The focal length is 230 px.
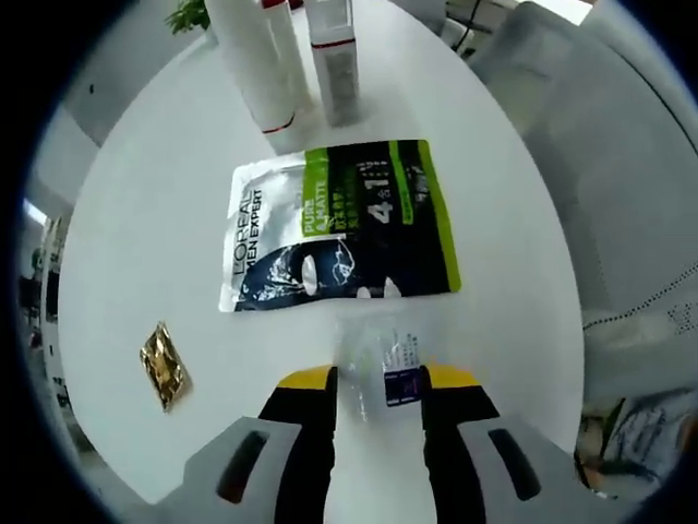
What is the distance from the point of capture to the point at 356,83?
13.0cm

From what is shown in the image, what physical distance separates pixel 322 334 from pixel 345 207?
0.08 m

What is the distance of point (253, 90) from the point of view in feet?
0.31

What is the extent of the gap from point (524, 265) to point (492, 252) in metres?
0.03

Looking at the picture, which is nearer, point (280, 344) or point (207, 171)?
point (280, 344)

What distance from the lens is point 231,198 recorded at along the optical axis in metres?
0.15

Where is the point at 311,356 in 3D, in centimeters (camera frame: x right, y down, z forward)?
(-3.6, 5.2, 12.9)

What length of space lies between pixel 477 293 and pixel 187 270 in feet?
0.71

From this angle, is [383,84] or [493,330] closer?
[493,330]

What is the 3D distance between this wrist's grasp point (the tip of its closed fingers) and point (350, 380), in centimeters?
1.8

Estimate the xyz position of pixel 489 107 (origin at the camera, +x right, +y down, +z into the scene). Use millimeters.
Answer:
(129, -177, 182)

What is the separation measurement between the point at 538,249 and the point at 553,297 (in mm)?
39

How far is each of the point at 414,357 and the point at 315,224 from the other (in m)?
0.10

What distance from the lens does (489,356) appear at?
0.416 ft

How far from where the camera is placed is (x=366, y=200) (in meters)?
0.15

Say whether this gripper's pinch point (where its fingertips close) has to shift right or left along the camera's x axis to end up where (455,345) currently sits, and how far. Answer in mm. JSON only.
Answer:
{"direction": "right", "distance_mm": 54}

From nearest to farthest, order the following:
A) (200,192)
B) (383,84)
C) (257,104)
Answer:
(257,104) → (200,192) → (383,84)

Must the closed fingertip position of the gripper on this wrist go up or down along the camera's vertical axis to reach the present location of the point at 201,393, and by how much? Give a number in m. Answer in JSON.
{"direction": "down", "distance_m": 0.043}

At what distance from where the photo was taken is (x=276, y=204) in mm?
149

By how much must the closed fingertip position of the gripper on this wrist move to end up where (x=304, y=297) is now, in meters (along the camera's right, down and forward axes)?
(-0.037, -0.034, 0.010)

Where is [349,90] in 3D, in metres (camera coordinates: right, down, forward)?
(-0.016, -0.132, 0.132)

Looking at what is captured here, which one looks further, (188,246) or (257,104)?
(188,246)

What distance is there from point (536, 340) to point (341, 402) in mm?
138

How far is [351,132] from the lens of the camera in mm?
169

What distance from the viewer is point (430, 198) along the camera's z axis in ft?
0.49

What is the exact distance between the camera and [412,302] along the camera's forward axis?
0.14 m

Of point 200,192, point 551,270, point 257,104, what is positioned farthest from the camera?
point 200,192
